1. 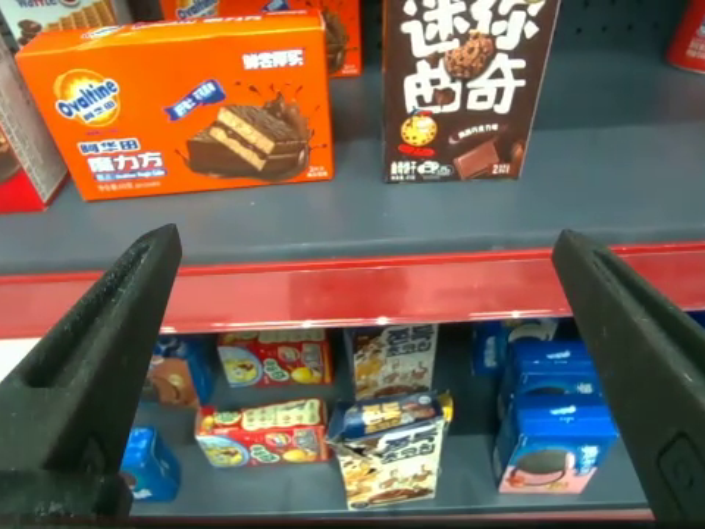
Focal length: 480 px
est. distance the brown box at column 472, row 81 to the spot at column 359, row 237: 4 in
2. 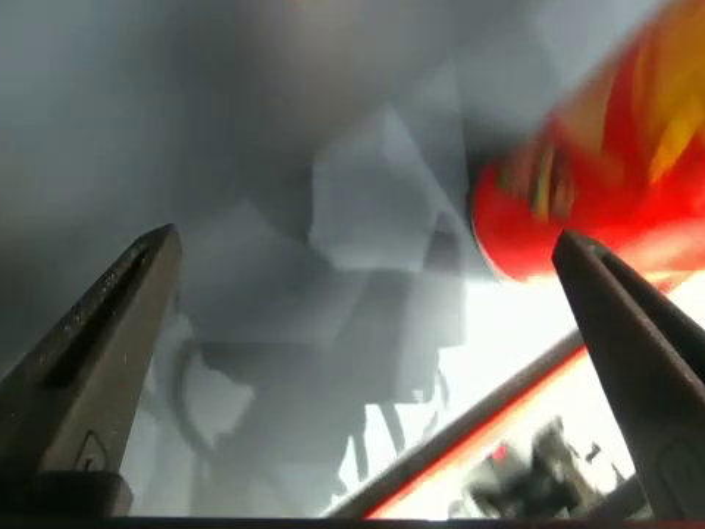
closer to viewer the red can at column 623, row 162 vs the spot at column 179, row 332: The red can at column 623, row 162
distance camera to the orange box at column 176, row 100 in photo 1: 11 in
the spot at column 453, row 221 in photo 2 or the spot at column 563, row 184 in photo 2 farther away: The spot at column 453, row 221 in photo 2
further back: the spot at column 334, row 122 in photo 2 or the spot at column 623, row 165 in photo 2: The spot at column 334, row 122 in photo 2
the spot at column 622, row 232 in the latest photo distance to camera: 5 in
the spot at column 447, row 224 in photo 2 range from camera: 8 in
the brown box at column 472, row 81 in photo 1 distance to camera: 11 in
